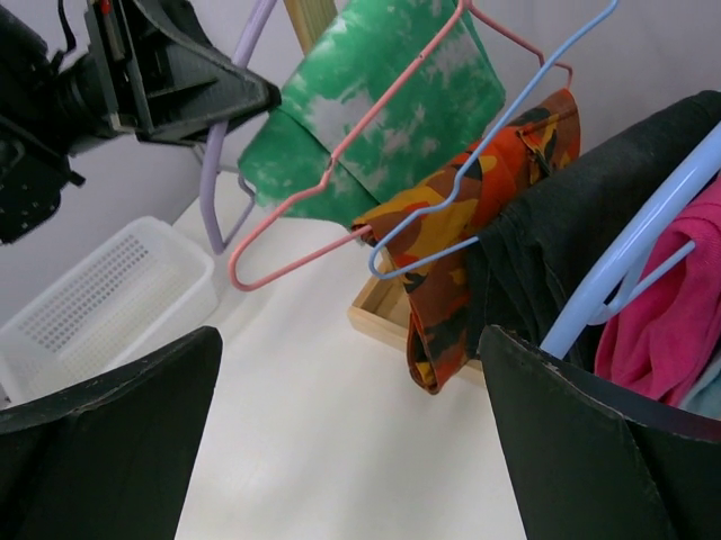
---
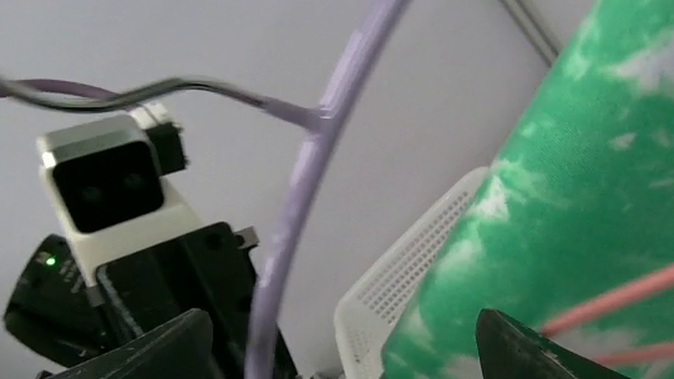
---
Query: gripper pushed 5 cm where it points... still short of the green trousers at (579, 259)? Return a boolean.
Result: false
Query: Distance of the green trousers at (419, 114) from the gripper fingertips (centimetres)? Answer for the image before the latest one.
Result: 28.2 cm
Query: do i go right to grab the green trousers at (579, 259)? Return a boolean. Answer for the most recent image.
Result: true
